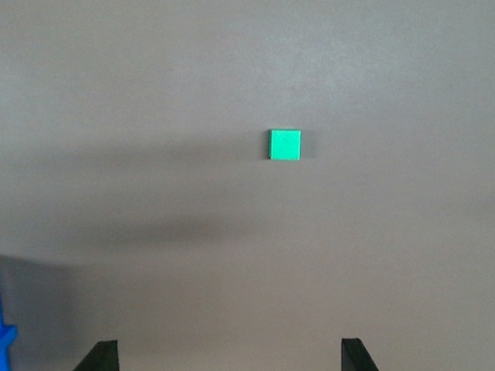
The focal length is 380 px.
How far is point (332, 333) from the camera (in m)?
0.567
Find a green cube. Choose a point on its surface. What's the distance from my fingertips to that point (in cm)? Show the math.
Where the fingertips would meet: at (230, 346), depth ≈ 16.4 cm
Green cube: at (284, 139), depth ≈ 46.2 cm
Ahead = object depth - fingertip depth = 46.2 - 16.4 = 29.8 cm
Right of the fingertips ≈ 4.7 cm
Down from the fingertips ≈ -14.4 cm
Total distance = √(ahead² + right² + down²) = √(29.8² + 4.7² + (-14.4)²) = 33.4 cm
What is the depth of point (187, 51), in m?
0.458
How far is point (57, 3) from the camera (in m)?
0.442
